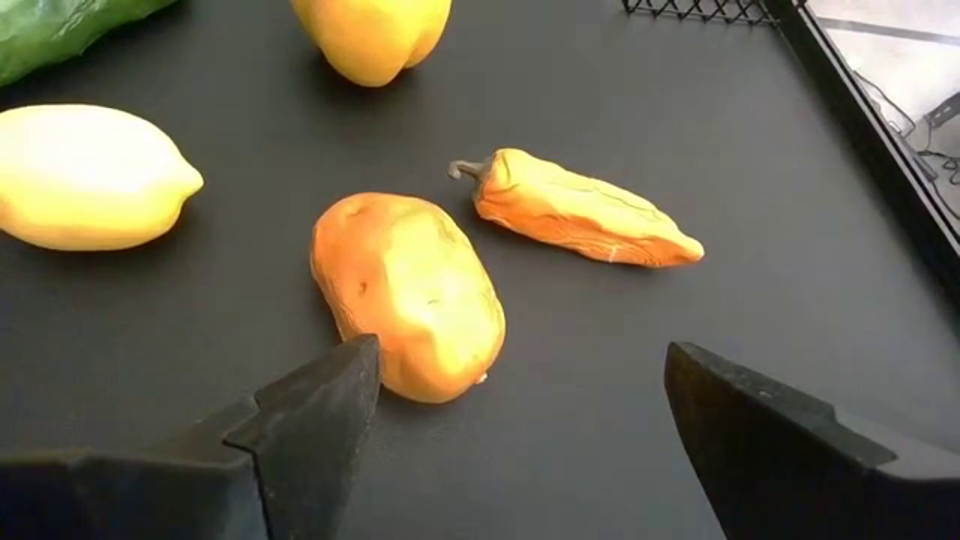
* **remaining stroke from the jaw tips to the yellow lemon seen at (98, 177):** 7 centimetres
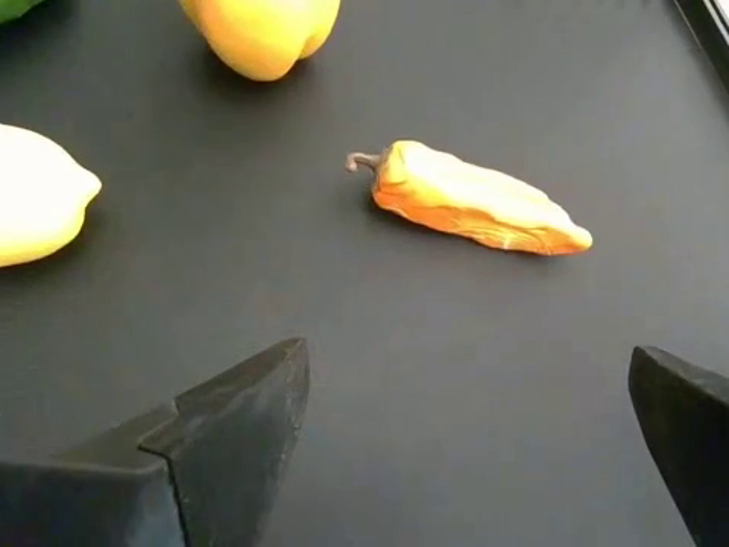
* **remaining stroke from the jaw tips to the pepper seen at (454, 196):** 15 centimetres
